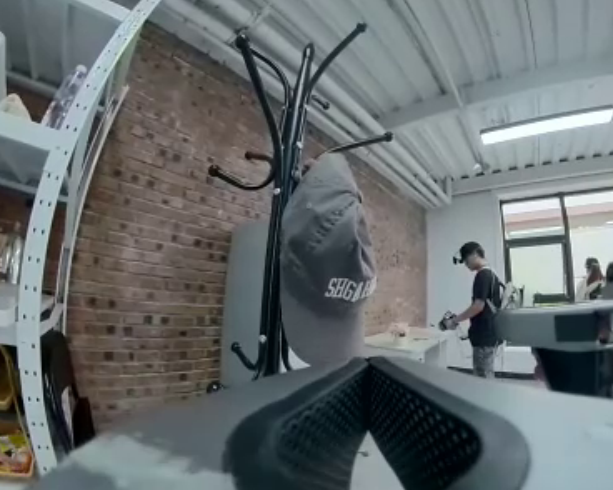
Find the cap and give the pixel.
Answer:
(323,264)

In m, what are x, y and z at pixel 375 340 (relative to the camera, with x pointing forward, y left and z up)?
(2.087, -0.584, -0.854)

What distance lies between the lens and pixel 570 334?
0.107 metres

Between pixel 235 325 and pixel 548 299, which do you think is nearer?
pixel 235 325

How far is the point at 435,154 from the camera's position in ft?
8.901

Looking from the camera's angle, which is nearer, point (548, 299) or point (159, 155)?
point (159, 155)

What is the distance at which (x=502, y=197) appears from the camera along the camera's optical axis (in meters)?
2.874

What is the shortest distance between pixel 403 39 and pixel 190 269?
2.007m

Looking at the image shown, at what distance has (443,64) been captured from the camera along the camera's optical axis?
1.272m

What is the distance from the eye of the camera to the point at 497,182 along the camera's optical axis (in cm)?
276.0

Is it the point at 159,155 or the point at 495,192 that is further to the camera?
the point at 495,192

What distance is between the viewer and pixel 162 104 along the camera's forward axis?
47.35 inches

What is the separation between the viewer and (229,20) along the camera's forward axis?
3.665 ft

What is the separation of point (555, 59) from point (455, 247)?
2.702 meters

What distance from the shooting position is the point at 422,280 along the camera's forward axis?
10.767 feet

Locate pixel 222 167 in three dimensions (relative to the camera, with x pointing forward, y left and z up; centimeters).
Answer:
(144.8, 50.5, 44.9)

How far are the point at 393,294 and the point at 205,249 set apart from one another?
208.9 cm

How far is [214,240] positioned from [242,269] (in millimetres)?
287
